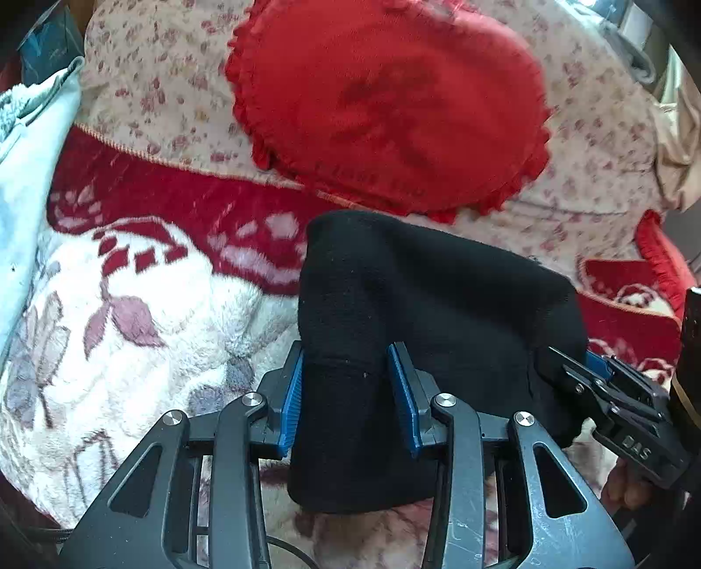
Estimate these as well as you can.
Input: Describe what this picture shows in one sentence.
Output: Gripper jaws with blue pads are positioned around a folded black cloth item on a floral blanket, with a red frilled cushion behind it.
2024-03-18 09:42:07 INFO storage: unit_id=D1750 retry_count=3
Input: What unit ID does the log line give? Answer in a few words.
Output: D1750
Input: Please report the distance between the lens and the round red frilled cushion @ (390, 105).
Output: 8.9 in
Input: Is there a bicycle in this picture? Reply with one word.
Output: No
Input: Could you work out the distance between the point @ (430, 307) and the round red frilled cushion @ (390, 105)?
Output: 8.5 in
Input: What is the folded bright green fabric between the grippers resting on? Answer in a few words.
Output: The fabric is black; it's on a patterned blanket.
Input: 11 in — is the spot at pixel (295, 279) closer than that to the camera?
Output: Yes
Input: Which is at less depth: the spot at pixel (372, 496) or the point @ (430, 307)?
Output: The spot at pixel (372, 496)
